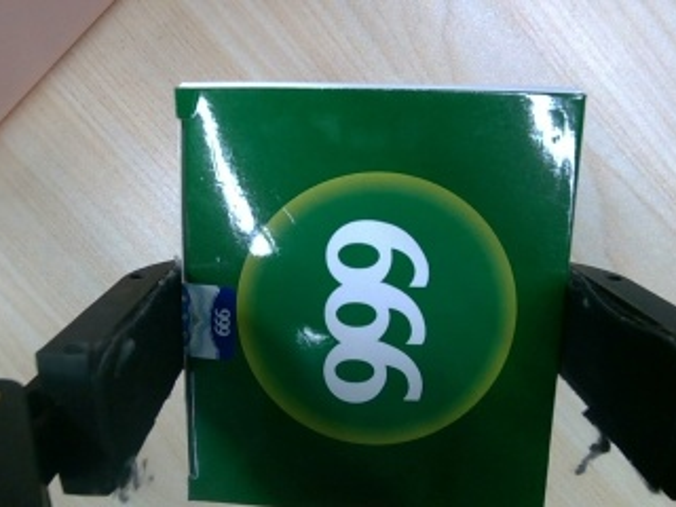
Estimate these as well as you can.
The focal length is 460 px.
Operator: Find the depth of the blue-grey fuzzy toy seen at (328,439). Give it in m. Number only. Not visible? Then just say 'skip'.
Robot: skip
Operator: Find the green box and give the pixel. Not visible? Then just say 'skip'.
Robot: (374,307)
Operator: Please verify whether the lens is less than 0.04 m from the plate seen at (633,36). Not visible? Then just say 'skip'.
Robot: skip
